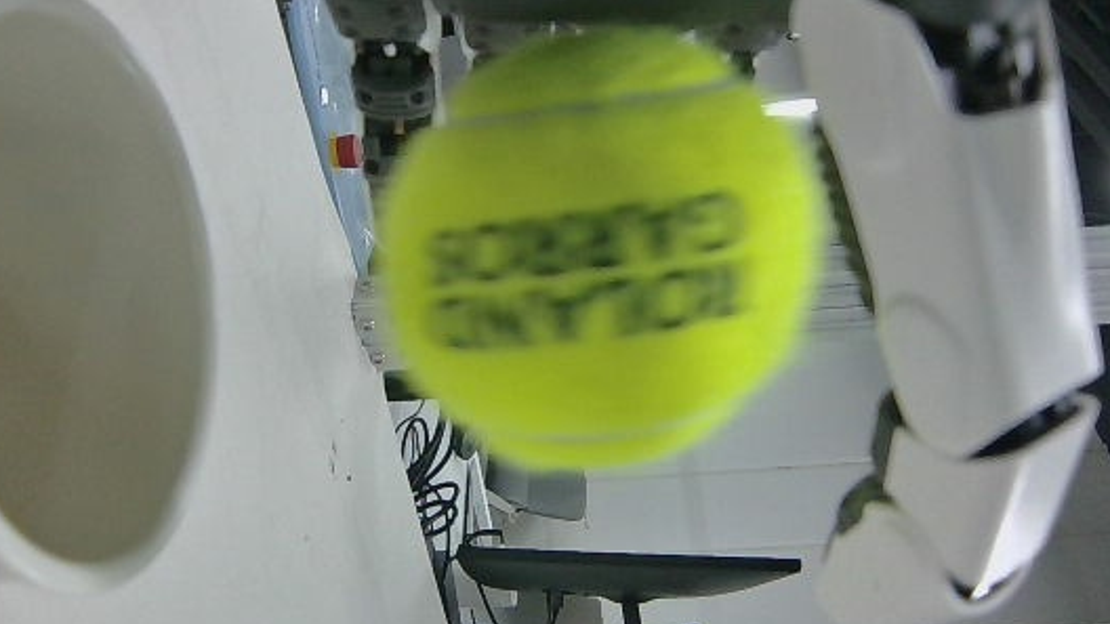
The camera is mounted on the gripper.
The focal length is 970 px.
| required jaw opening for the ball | 5 cm. |
